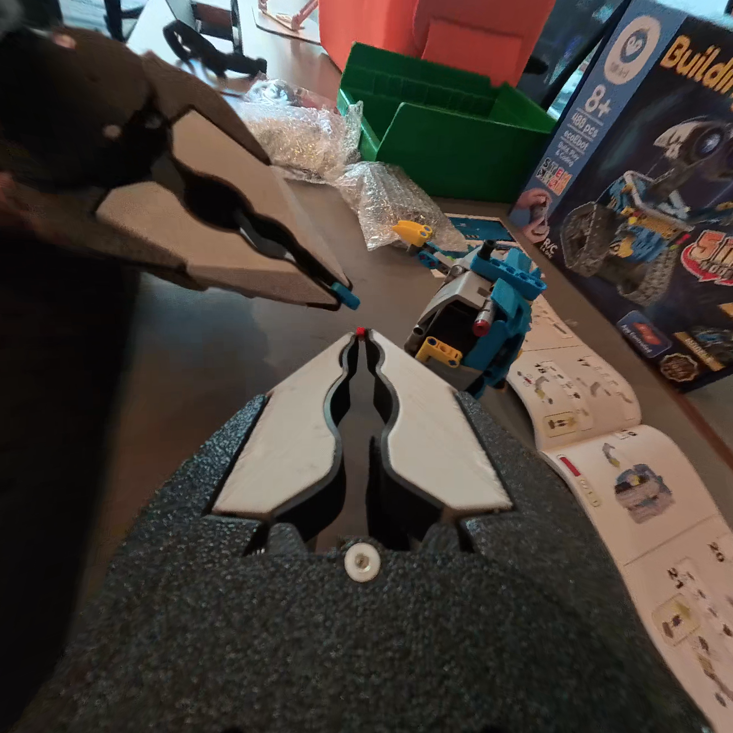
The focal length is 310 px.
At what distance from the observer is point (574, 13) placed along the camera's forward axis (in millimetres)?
835

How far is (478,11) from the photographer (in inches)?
17.92

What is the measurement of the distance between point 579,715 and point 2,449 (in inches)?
9.14

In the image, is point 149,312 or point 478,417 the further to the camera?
point 149,312

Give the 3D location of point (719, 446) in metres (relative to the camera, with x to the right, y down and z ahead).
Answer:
(0.345, 0.078, 0.300)

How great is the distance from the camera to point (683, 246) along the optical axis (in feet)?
0.975

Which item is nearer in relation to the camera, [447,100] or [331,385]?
[331,385]

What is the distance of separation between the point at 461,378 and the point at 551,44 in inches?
48.56

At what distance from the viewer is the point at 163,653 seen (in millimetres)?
42

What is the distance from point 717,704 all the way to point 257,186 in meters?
0.371

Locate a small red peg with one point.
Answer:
(360, 330)

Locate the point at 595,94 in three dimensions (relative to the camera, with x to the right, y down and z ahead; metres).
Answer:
(0.246, -0.291, 0.330)

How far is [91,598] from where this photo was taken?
0.470 feet

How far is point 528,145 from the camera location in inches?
16.33

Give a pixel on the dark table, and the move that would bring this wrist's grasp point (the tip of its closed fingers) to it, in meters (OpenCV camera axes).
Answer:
[222,357], offset (-0.107, 0.008, 0.077)

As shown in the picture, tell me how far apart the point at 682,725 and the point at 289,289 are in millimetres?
145

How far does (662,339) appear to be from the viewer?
0.332m

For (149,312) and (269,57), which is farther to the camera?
(269,57)

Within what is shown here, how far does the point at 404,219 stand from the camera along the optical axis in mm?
324
